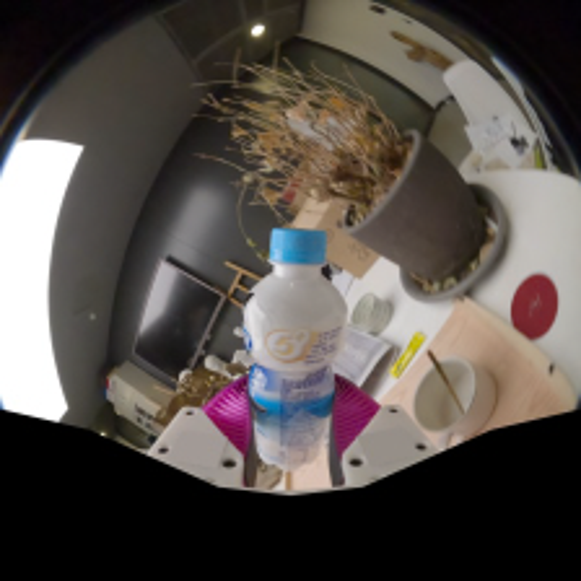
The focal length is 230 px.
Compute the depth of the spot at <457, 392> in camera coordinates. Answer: 20 centimetres
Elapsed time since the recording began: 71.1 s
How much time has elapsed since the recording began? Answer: 71.1 seconds have elapsed since the recording began.
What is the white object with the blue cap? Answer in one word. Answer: Bottle
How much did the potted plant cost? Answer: The photo can't show what the plant cost.
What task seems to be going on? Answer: Gripping and moving a bottle
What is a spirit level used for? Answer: Checking whether a surface is level
